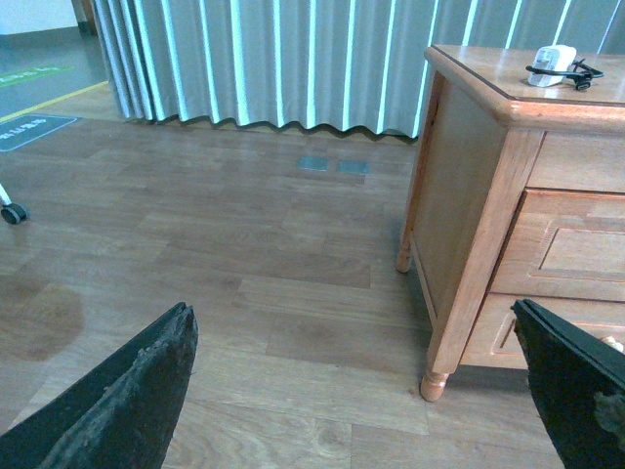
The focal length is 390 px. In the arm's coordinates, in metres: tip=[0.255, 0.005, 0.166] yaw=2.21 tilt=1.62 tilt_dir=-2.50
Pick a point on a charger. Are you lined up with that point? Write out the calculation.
Charger: at (552, 65)
Spot straight below the gripper: below the image
Gap right in the image: about 0.246 m
Gap up in the image: about 0.366 m
Image right, in the arm's axes = (cos(yaw), sin(yaw)) = (cos(2.21), sin(2.21)) = (-0.597, 0.803)
Image up, in the arm's axes = (-sin(yaw), cos(yaw)) = (-0.803, -0.597)
Move = gap right * image right + gap up * image up = 0.246 * (-0.597, 0.803) + 0.366 * (-0.803, -0.597) = (-0.441, -0.021) m
Target = tip + move = (0.255, 0.005) + (-0.441, -0.021) = (-0.186, -0.016) m
Length of the move = sqrt((-0.441)^2 + (-0.021)^2) = 0.441 m
Lined up (within 0.02 m)? 0.441 >= 0.02, so no
